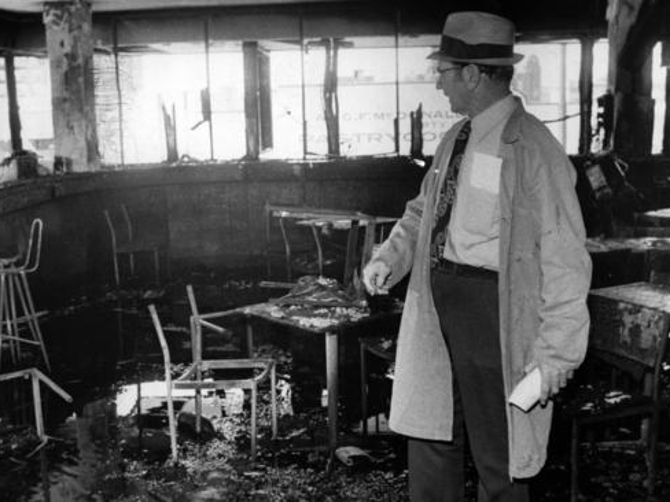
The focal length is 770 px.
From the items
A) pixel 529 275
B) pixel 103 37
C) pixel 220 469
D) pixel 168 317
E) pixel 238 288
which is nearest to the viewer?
pixel 529 275

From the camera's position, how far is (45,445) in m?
5.26

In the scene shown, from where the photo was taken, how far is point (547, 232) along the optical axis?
2.71 metres

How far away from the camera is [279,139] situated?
15516 millimetres

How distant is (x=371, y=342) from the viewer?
5.08m

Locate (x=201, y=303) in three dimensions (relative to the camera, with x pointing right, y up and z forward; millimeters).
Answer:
(-1708, -675, 9950)

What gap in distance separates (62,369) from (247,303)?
3066 millimetres

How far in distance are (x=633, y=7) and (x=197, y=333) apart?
862 cm

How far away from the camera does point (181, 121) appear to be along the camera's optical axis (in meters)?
16.4

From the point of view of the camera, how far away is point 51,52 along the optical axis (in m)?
12.0

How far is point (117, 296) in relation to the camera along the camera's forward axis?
34.1 feet

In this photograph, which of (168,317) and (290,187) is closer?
(168,317)

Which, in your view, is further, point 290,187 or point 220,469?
point 290,187

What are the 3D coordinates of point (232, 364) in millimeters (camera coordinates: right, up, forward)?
(-660, -733, 5030)

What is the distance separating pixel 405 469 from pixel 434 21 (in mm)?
10718

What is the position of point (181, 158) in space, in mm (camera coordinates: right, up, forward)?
(-2710, 1643, 13820)

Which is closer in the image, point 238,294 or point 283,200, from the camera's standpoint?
point 238,294

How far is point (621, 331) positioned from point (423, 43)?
449 inches

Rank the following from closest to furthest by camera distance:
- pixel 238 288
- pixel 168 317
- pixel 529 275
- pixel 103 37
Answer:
pixel 529 275 < pixel 168 317 < pixel 238 288 < pixel 103 37

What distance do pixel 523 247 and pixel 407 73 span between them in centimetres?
1235

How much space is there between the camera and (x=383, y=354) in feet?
15.9

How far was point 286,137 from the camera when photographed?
1553 cm

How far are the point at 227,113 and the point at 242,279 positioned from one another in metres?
5.19
